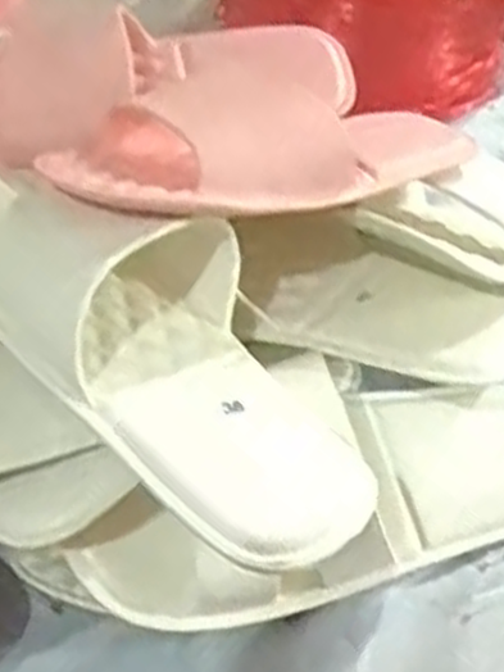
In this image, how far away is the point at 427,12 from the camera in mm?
840

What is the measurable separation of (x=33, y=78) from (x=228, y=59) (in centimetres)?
10.7

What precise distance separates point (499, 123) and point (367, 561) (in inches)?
21.50

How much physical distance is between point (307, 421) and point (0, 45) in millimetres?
284

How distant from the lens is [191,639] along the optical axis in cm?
46.5

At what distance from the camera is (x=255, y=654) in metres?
0.460

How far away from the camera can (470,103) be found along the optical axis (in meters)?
0.913

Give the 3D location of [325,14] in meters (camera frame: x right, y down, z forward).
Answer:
(0.066, -0.288, 0.880)

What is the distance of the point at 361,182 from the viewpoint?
0.483m

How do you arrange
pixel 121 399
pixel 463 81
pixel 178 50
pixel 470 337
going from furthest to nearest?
pixel 463 81, pixel 178 50, pixel 470 337, pixel 121 399

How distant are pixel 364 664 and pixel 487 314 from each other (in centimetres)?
18.2

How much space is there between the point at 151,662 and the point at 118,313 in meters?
0.160

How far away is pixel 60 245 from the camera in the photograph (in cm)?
42.4

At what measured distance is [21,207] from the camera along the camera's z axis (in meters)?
0.452

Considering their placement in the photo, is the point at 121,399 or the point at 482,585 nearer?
the point at 121,399

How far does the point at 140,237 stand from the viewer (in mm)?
431

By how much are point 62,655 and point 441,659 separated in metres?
0.175

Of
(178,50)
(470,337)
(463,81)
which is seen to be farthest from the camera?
(463,81)

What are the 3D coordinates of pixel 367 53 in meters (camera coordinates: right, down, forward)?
(0.102, -0.249, 0.863)

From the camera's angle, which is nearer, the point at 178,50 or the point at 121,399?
the point at 121,399

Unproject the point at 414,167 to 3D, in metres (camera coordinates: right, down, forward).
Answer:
(0.087, -0.089, 0.515)

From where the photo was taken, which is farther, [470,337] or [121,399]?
[470,337]

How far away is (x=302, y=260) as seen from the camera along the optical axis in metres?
0.530
